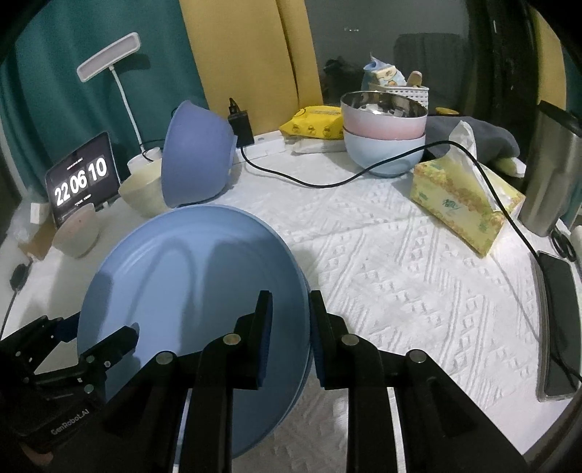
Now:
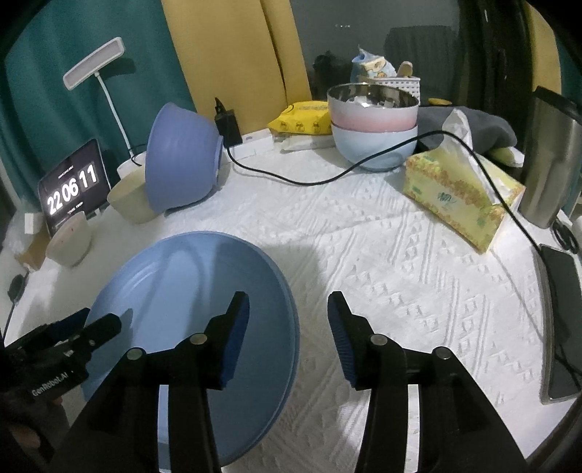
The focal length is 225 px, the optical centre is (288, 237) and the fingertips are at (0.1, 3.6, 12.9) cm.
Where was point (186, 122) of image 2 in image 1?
[203, 120]
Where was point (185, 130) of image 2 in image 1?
[202, 128]
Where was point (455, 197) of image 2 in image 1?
[459, 204]
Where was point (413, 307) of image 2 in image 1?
[418, 304]
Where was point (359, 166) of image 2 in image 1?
[369, 171]
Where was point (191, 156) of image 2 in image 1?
[206, 154]
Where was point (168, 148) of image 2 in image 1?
[185, 145]
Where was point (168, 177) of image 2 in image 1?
[184, 173]
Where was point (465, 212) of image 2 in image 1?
[468, 218]
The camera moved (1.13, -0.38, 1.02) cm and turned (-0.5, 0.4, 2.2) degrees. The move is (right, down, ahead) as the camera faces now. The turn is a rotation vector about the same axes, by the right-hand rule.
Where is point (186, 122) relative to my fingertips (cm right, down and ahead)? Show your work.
Same point in image 1: (203, 120)
Lens distortion: too large to triangulate
Estimated depth ≈ 23.2 cm
Right of the camera ≈ -12.7 cm
Down from the camera ≈ -14.4 cm
From the fingertips = (right, down, depth) - fingertips = (-12.7, -14.4, 23.2) - (0.1, 3.6, 12.9) = (-12.8, -18.0, 10.3) cm
Between the fingers? no
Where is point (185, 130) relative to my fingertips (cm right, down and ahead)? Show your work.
Same point in image 1: (202, 128)
Lens distortion: too large to triangulate
Estimated depth ≈ 22.9 cm
Right of the camera ≈ -12.4 cm
Down from the camera ≈ -13.0 cm
From the fingertips = (right, down, depth) - fingertips = (-12.4, -13.0, 22.9) - (0.1, 3.6, 12.9) = (-12.5, -16.6, 10.0) cm
Between the fingers? no
